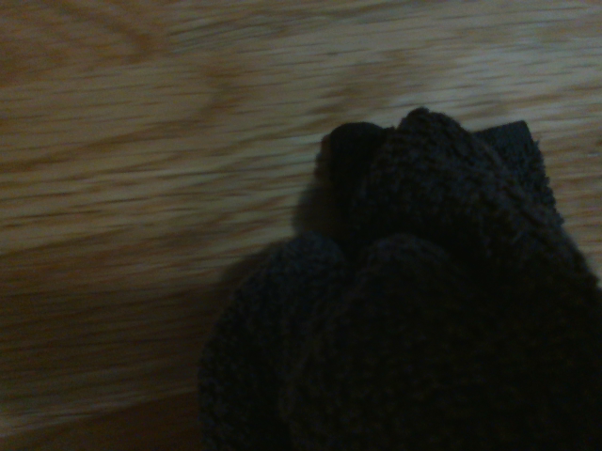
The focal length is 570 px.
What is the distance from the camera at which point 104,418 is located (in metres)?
0.149

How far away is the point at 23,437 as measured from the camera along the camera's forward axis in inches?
5.80

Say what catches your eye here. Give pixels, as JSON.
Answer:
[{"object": "cloth", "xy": [423, 310]}]

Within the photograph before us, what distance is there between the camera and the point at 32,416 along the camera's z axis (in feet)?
0.485

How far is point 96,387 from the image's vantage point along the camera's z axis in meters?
0.149

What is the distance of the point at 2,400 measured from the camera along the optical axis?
0.485ft
